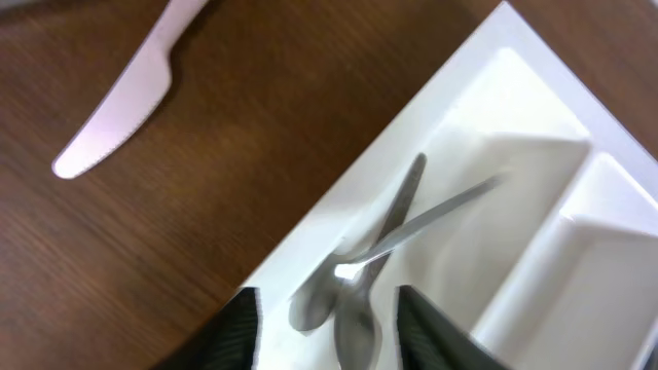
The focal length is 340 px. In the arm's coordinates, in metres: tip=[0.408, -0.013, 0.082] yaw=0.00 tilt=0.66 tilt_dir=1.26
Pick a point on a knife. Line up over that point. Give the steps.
Knife: at (131, 101)
Where the gripper would land: (302, 285)
Error right in the picture ≈ -0.088 m
Error up in the picture ≈ 0.091 m
Picture right, in the arm's axes = (cos(yaw), sin(yaw)) = (cos(0.00), sin(0.00)) = (1.000, 0.000)
Picture up, in the arm's axes = (-sin(yaw), cos(yaw)) = (0.000, 1.000)
Move = error right · picture right + error up · picture up = -0.088 · (1.000, 0.000) + 0.091 · (0.000, 1.000) = (-0.088, 0.091) m
New position = tip + move = (0.408, -0.013) + (-0.088, 0.091) = (0.320, 0.078) m
Length of the move = √((-0.088)² + 0.091²) = 0.127 m
Lined up before moving (within 0.02 m)? 0.127 ≥ 0.02, so no
